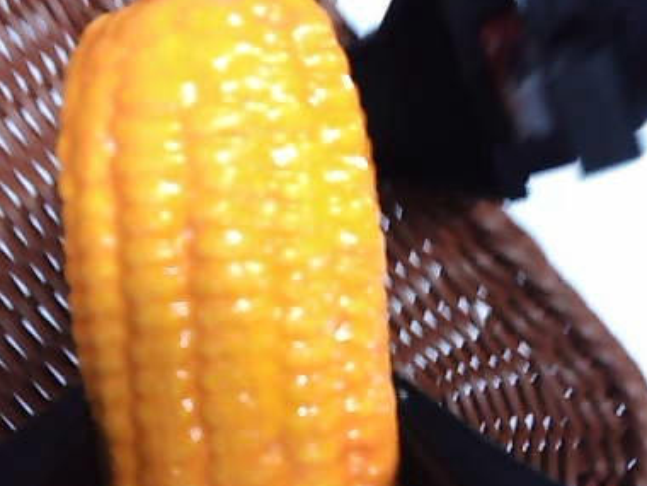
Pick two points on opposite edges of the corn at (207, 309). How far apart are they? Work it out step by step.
Actual size ≈ 4.4 cm
Opposite edges: (74, 320), (384, 296)
Apparent size = sqrt((384 - 74)^2 + (320 - 296)^2) = 311 px
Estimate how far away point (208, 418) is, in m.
0.100
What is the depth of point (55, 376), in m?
0.214
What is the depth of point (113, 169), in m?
0.101
